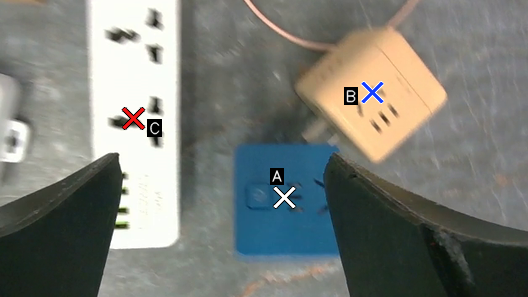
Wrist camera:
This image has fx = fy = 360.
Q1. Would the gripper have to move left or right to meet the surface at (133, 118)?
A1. left

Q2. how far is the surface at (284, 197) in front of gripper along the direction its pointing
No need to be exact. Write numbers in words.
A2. two centimetres

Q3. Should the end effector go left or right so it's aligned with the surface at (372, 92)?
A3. right

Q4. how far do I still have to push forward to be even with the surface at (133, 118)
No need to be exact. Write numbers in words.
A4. five centimetres

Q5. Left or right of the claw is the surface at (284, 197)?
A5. right

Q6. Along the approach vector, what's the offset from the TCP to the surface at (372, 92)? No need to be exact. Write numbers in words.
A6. five centimetres

